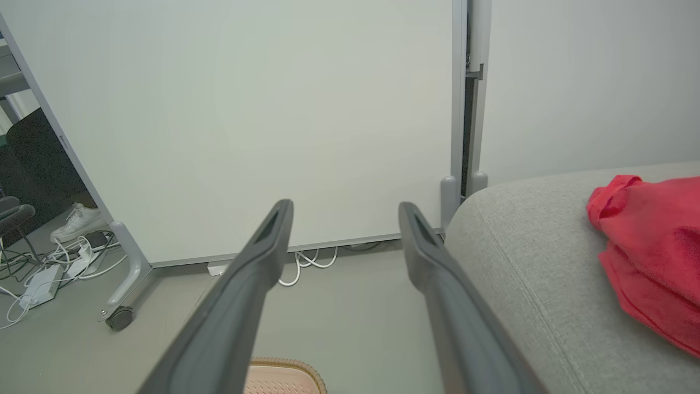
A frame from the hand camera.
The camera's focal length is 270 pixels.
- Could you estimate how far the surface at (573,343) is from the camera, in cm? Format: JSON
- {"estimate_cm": 19.9}
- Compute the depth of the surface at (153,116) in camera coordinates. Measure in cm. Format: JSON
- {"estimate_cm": 62.2}
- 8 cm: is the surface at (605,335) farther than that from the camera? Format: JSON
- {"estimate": true}
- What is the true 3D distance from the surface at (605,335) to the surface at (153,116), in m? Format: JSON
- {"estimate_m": 0.837}
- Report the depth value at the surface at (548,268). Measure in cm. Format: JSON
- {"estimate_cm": 25.9}
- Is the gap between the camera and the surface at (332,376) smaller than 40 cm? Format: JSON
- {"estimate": false}
